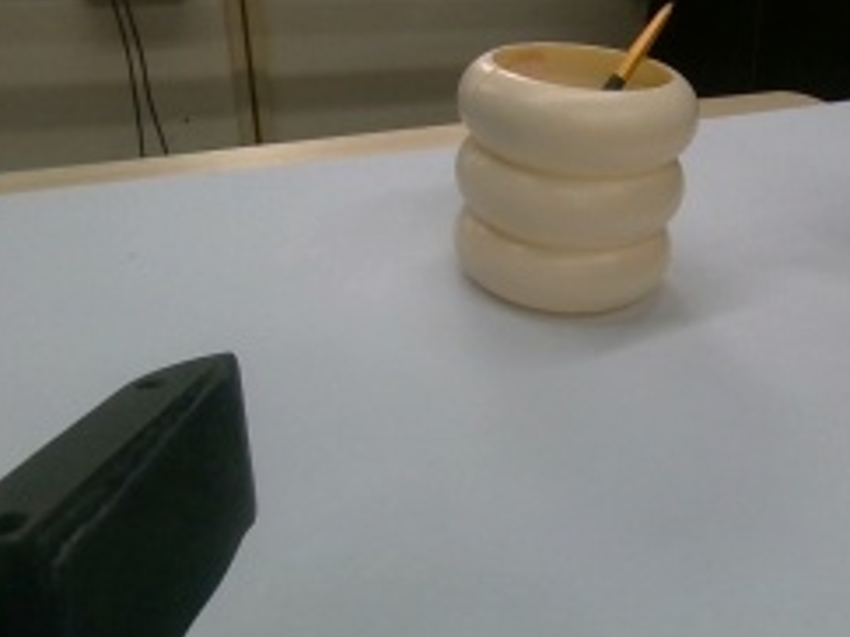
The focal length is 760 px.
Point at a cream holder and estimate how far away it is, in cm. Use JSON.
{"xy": [568, 152], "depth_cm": 29.2}
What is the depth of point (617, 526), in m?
0.235
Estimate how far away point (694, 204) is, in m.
0.458
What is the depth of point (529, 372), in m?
0.300
